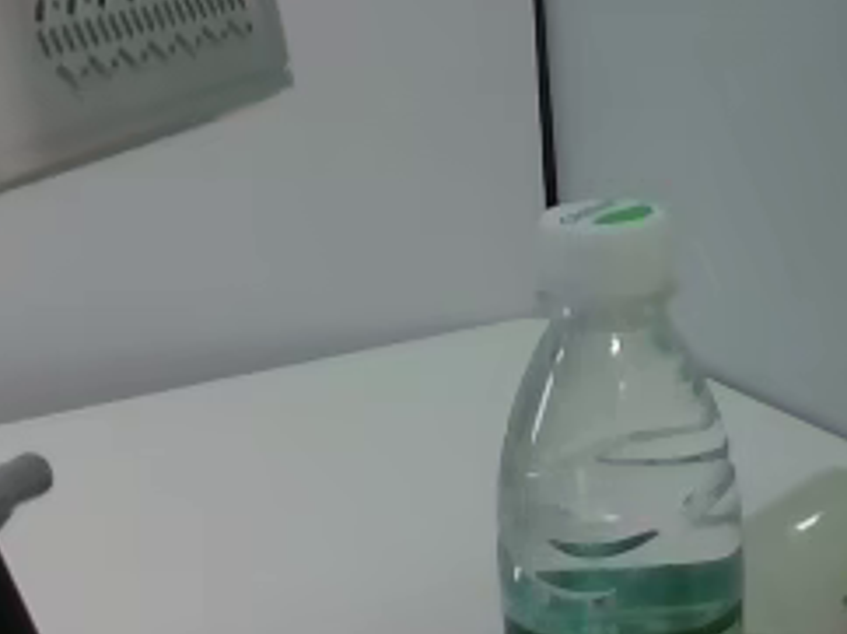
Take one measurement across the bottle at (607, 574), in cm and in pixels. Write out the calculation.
Physical size ≈ 5.7 cm
Edge pixels: (501, 577), (739, 571)
Size in the image = √((739 - 501)² + (577 - 571)²) = 238 px
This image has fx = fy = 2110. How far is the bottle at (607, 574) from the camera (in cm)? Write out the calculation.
Depth = focal length · physical size / size in the image = 2110 · 5.7 / 238 = 50.5 cm
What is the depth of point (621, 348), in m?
0.50
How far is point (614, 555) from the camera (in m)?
0.49
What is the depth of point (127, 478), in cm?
86.0
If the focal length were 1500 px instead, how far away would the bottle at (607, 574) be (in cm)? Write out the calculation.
Depth = focal length · physical size / size in the image = 1500 · 5.7 / 238 = 35.9 cm
